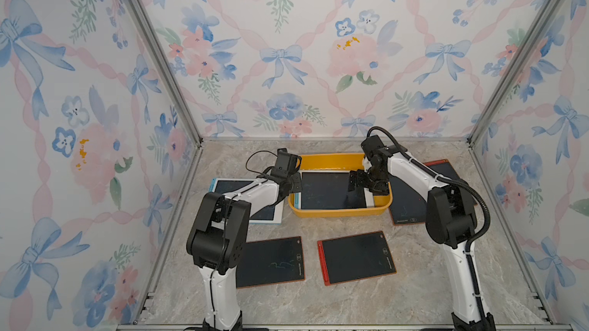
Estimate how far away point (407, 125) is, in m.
1.221
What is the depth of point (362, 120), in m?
1.193
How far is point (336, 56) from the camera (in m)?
0.982
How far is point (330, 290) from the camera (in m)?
0.848
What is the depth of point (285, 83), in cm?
106.3
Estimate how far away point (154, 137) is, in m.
0.957
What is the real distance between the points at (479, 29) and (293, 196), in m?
0.812
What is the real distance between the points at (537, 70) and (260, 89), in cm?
92.4
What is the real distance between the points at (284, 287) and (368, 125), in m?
0.716
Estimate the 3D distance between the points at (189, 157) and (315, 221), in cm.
62.6
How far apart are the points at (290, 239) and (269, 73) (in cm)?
58.6
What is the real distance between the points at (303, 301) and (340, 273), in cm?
13.5
